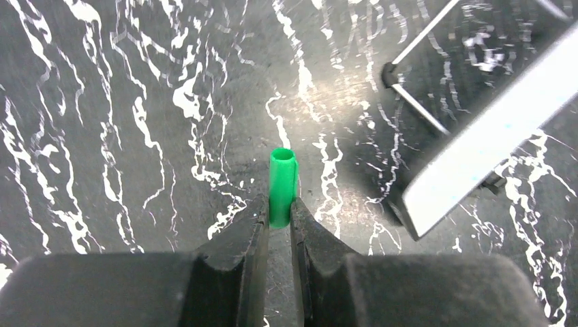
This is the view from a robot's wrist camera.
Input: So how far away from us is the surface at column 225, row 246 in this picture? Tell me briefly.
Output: About 8.1 cm.
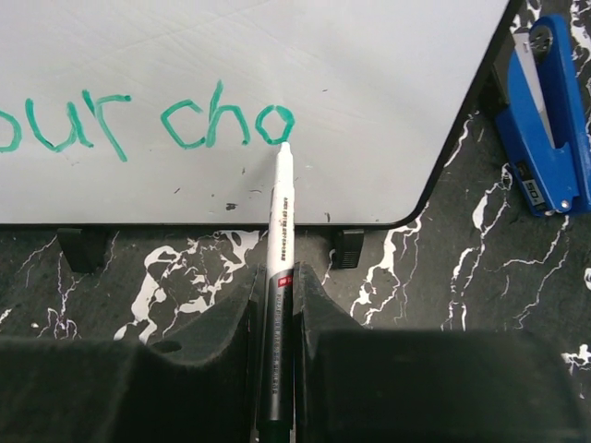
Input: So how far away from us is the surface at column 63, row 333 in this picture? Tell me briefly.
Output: About 24.0 cm.
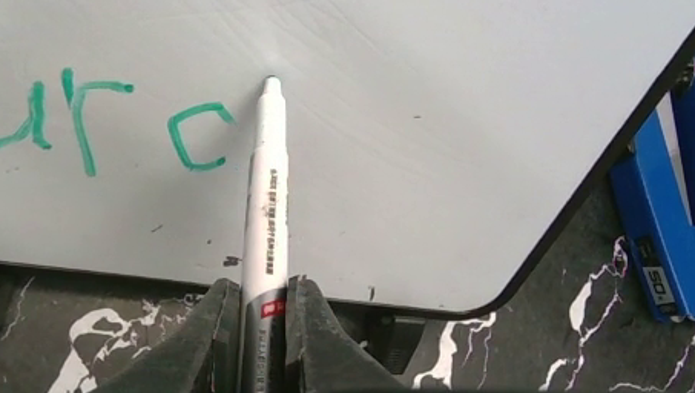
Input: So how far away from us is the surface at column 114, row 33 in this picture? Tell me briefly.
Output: About 17.5 cm.
